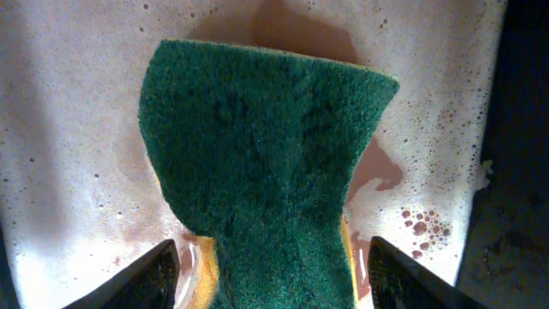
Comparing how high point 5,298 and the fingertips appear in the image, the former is lower.
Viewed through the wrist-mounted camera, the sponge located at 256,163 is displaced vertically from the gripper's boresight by 3.1cm up.
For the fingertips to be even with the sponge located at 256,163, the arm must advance 0.7cm.
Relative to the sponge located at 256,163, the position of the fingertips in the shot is lower.
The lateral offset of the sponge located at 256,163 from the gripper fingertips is 0.5cm left.
